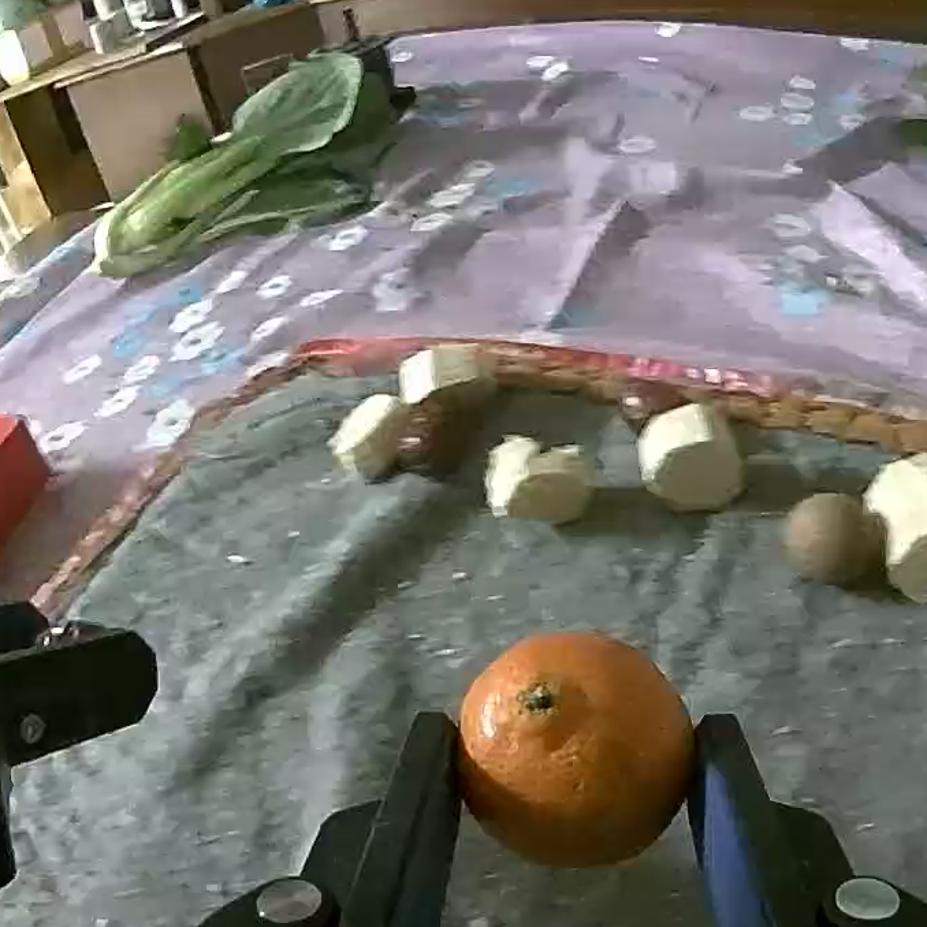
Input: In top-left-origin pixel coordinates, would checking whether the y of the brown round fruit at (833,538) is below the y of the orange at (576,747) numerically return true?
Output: yes
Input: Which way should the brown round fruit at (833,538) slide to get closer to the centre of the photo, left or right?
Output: left
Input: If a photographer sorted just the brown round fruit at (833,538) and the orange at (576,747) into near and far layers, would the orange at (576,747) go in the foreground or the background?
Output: the foreground
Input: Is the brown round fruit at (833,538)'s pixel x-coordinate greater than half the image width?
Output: yes
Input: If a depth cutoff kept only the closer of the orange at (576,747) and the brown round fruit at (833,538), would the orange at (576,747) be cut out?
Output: no
